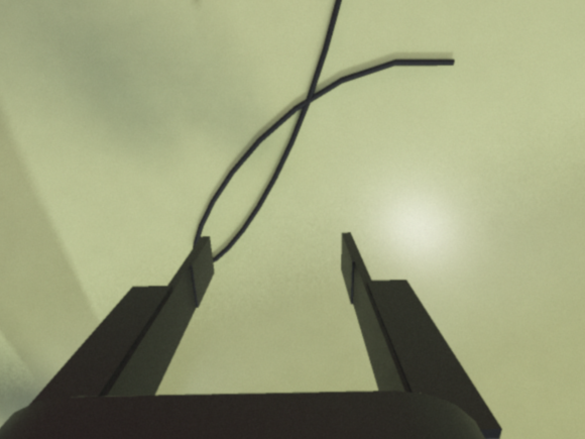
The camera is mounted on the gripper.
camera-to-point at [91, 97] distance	21.4 cm
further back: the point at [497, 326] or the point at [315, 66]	the point at [497, 326]
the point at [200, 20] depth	20.1 cm
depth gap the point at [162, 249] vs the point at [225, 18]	5.2 cm
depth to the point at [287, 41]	20.6 cm
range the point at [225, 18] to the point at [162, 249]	16.6 cm
